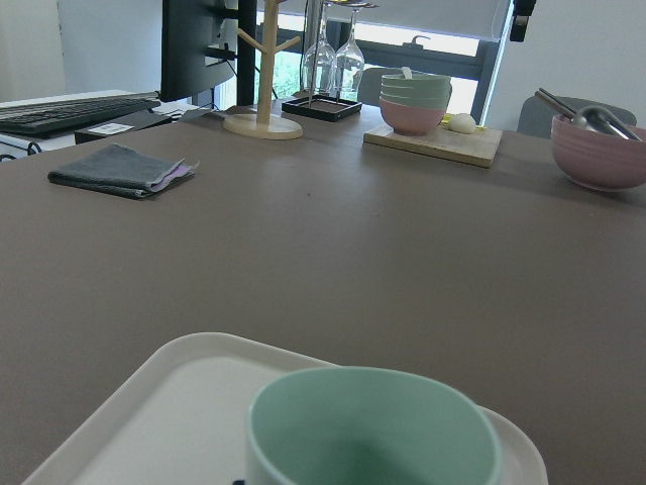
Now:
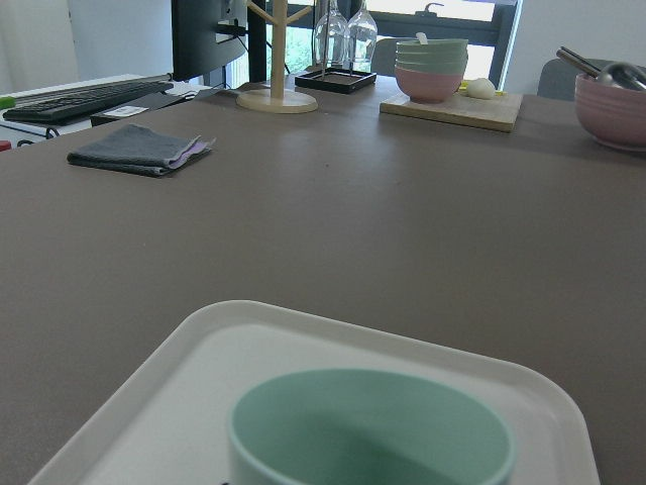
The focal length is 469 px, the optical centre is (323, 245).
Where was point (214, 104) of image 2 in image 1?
[200, 126]
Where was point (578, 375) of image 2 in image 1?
[544, 417]
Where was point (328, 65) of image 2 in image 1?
[315, 92]
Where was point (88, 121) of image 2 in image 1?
[72, 136]
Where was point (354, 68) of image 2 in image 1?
[341, 96]
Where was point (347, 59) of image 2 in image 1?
[334, 87]
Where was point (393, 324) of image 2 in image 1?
[365, 361]
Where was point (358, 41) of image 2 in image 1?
[346, 71]
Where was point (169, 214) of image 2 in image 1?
[147, 239]
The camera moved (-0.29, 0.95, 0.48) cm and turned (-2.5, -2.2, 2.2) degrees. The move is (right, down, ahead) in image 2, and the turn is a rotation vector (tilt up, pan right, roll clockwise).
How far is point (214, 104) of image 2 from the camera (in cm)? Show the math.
Match in image 1: (200, 126)
Lens distortion: small
With the camera's turn undone = (200, 126) rotated by (2.5, 2.2, -2.2) degrees = (213, 110)
Shift in y = 110 - 104 = 6 px, too small to triangulate
Estimated depth ~ 81.8 cm
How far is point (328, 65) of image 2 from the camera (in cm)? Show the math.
Match in image 1: (315, 92)
Lens distortion: small
With the camera's turn undone = (315, 92) rotated by (2.5, 2.2, -2.2) degrees = (327, 69)
Shift in y = 69 - 65 = 4 px, too small to triangulate
Estimated depth ~ 112.9 cm
